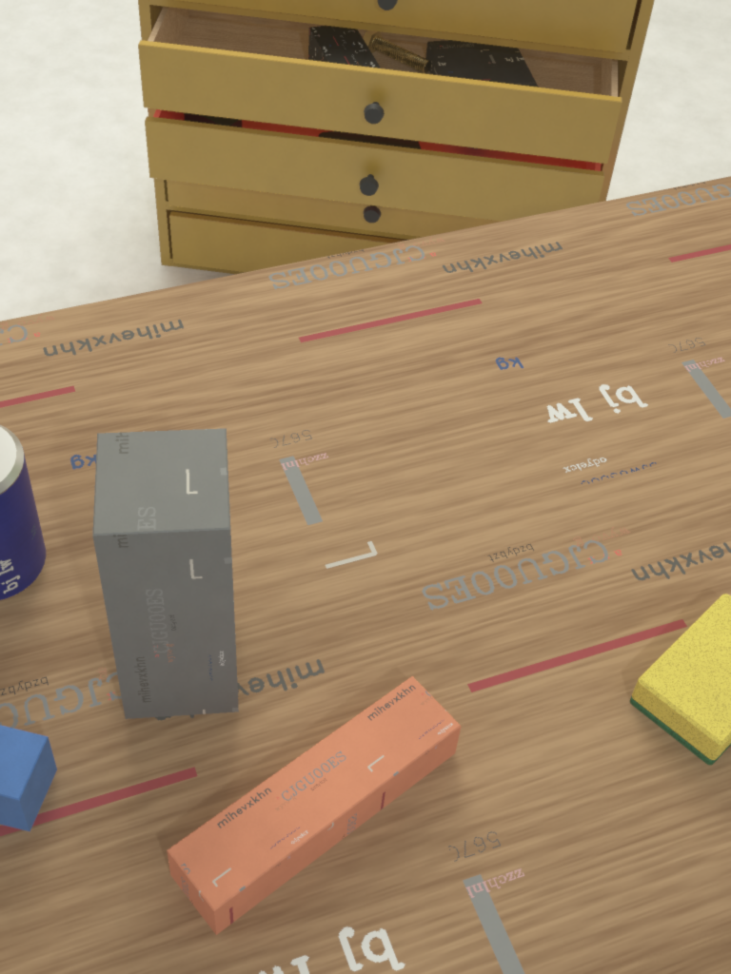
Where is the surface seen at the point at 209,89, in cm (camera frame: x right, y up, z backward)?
(-21.2, 54.2, -172.9)

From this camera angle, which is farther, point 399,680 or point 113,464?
point 399,680

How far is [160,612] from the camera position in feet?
2.368

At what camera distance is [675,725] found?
0.810m

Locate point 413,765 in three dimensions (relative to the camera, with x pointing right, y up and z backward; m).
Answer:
(0.029, -0.168, -0.764)

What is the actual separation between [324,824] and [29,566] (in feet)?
0.904

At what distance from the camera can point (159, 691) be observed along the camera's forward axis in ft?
2.581

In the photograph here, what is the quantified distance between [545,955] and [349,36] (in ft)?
4.557

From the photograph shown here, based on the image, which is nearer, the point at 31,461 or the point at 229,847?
the point at 229,847

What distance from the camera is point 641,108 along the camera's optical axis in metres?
2.486

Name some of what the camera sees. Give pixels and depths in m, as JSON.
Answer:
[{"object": "box", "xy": [312, 804], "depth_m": 0.738}]

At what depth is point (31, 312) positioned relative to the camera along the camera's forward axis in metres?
2.017

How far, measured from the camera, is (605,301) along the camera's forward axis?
3.591ft

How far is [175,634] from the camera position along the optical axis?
2.430 ft

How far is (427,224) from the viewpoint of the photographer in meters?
1.960

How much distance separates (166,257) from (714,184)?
110.5cm

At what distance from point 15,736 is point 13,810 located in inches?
1.68

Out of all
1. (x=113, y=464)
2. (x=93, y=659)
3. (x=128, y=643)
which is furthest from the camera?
(x=93, y=659)
